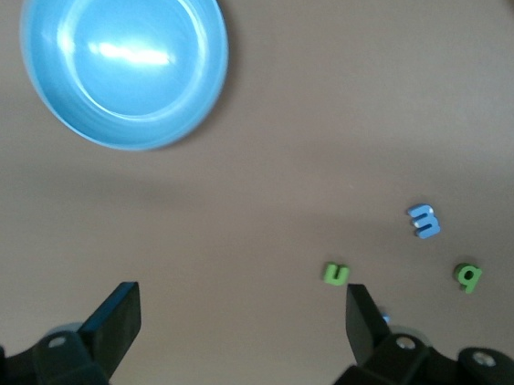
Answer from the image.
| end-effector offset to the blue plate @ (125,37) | Left by 5.1 inches, up by 7.0 inches and forward by 8.1 inches |
